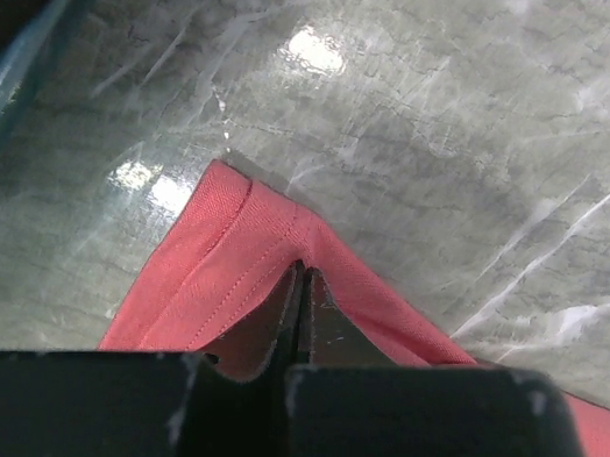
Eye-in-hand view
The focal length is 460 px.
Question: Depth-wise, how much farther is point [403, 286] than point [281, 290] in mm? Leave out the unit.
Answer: 36

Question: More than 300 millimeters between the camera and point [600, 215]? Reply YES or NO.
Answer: NO.

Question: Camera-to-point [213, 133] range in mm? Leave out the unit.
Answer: 143

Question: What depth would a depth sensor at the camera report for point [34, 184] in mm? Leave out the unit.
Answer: 148

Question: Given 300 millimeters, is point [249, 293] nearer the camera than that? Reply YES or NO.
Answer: YES.

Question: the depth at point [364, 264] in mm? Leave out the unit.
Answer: 154

